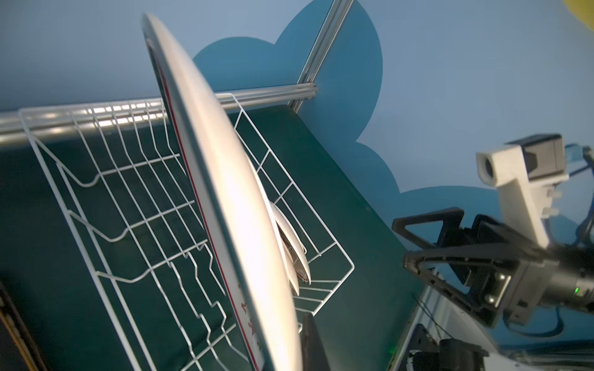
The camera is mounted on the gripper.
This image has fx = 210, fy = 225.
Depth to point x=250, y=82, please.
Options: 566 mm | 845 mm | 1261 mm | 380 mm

566 mm

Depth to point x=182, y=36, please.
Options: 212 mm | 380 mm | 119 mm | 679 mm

380 mm

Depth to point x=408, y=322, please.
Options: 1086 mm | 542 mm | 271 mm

542 mm

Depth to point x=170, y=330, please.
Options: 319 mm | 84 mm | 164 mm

319 mm

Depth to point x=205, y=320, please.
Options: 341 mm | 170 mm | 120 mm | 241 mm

341 mm

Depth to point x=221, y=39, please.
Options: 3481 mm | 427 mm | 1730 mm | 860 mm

427 mm

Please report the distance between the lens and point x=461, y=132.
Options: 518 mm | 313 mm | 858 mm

518 mm

